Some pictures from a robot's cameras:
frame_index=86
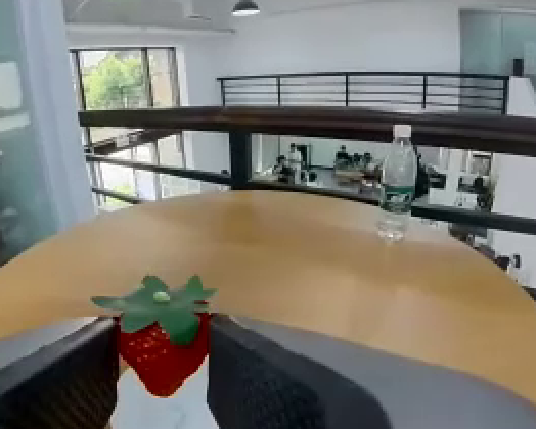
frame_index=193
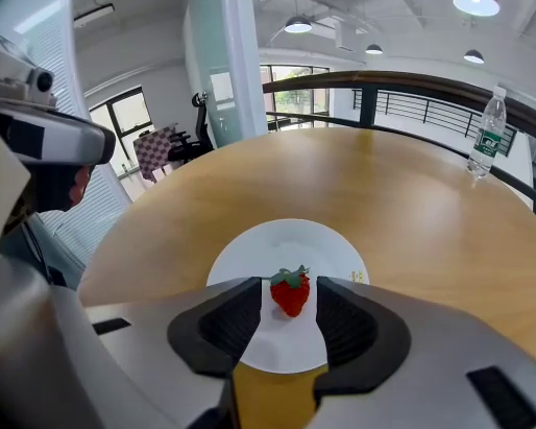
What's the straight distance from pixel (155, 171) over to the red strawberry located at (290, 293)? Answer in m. 2.88
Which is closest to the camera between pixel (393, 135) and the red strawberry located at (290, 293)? red strawberry located at (290, 293)
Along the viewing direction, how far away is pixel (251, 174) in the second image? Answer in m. 0.33
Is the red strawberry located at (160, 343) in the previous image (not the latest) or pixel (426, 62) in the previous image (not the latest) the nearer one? red strawberry located at (160, 343) in the previous image (not the latest)
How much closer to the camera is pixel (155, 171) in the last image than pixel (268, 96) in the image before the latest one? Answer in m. 4.38
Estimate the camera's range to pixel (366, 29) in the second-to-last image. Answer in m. 5.33
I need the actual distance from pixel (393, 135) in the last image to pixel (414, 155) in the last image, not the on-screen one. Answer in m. 0.20
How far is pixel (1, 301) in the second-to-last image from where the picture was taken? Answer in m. 0.42
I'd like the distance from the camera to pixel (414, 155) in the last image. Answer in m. 0.29
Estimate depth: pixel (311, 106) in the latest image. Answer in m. 4.60
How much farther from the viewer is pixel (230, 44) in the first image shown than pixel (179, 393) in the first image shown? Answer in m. 6.10
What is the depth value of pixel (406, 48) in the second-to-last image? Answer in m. 5.22
